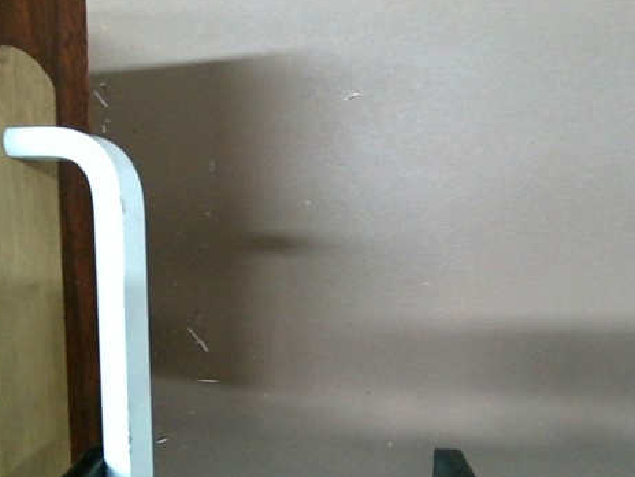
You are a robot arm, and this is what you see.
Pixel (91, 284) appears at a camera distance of 17.1cm.
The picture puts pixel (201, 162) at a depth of 28.0cm.
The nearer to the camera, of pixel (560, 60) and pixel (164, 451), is pixel (560, 60).
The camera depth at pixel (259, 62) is 27.0cm.
